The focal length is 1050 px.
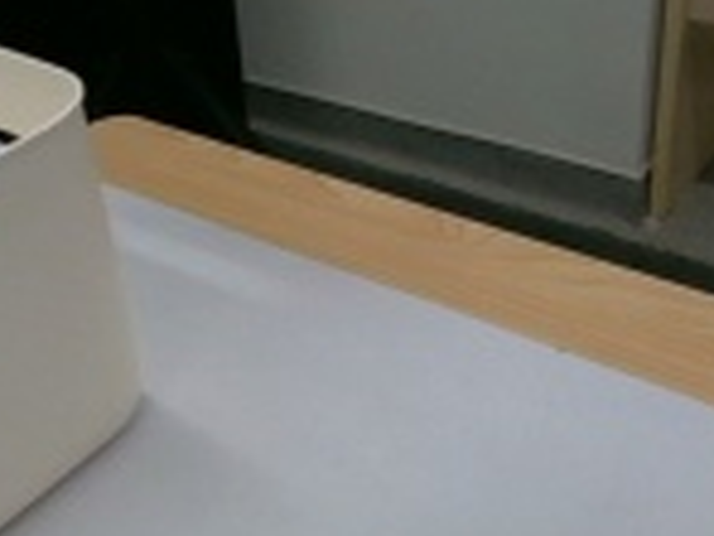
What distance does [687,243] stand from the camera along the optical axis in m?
1.562

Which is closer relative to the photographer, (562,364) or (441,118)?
(562,364)

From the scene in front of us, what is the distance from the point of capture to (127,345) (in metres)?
0.415

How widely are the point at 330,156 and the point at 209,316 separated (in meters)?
1.284

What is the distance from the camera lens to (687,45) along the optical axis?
4.866 feet

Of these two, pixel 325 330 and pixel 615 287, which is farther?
pixel 615 287

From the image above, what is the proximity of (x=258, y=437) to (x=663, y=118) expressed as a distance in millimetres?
1235

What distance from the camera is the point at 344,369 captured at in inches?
18.04

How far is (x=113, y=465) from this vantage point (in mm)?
420

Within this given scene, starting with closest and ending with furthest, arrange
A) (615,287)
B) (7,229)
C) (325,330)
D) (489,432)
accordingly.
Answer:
(7,229), (489,432), (325,330), (615,287)

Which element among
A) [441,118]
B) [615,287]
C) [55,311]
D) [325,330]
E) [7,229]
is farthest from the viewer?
[441,118]

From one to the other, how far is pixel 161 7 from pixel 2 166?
110.2cm

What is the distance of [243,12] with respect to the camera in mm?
1798

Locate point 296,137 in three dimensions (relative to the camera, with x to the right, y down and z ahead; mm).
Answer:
(-105, -224, 1833)

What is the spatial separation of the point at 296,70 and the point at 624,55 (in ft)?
1.880

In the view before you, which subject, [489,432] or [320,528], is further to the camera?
[489,432]

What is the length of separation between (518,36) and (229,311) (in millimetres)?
1163

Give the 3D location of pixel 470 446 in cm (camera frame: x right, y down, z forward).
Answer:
(4.5, 7.1, 41.3)

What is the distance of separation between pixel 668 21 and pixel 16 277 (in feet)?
4.147

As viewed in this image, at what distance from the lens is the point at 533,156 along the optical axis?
1662mm

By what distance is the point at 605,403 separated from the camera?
0.425 m

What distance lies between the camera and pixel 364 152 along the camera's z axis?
1779 millimetres

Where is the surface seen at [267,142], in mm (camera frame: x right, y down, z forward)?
(-154, -214, 1821)
